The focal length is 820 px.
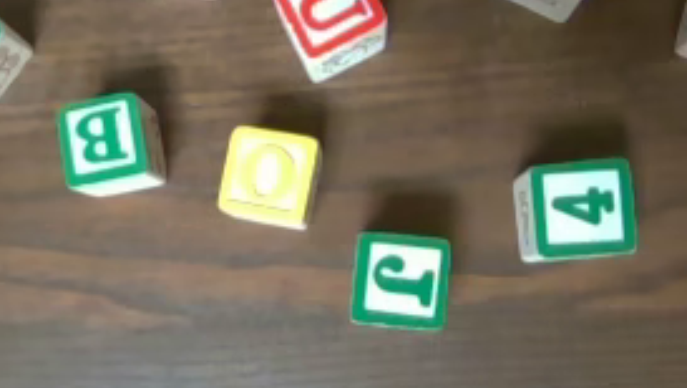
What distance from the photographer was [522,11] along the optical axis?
0.315 meters

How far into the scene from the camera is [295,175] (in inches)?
11.01

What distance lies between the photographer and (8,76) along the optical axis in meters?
0.312

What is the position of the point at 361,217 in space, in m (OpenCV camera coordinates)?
(0.005, 0.009, 0.308)

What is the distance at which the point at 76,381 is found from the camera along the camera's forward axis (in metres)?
0.303

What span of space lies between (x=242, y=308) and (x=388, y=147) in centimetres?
8.0

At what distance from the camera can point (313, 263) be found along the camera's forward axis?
30.6 cm

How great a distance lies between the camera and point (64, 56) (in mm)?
317

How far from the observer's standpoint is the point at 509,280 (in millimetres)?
304

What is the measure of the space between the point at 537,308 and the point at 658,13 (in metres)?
0.111

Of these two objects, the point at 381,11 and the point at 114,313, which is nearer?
the point at 381,11

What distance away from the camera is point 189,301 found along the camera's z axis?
305 millimetres

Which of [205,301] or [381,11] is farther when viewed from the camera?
[205,301]

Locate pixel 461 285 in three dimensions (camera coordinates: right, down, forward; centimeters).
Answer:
(4.1, 3.4, 30.4)

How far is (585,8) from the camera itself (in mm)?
315

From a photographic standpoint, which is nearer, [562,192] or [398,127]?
[562,192]

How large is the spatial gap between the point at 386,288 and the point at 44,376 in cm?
14.0

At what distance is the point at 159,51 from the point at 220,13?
0.027 metres

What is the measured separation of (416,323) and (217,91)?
11.6 centimetres

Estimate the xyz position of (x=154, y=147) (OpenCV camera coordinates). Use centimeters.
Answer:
(-7.0, -1.7, 29.8)

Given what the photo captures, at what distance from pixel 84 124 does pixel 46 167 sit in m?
0.042
